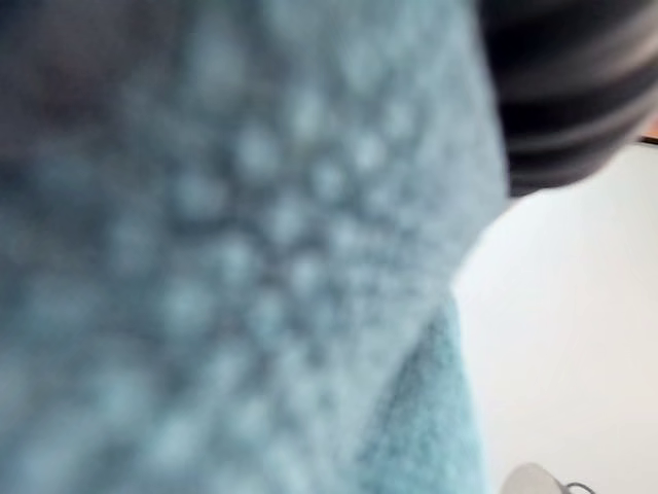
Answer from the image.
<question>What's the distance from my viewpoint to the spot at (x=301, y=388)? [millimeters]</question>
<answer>43 millimeters.</answer>
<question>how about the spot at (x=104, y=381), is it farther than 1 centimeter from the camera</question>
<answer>Yes.</answer>
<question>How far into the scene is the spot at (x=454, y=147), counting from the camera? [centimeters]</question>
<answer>5.2 centimeters.</answer>
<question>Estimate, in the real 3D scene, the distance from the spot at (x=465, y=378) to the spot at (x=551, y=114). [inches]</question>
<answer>2.1 inches.</answer>
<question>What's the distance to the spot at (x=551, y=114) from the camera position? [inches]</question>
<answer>2.3 inches.</answer>
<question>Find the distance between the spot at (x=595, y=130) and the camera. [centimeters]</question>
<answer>6.1 centimeters.</answer>
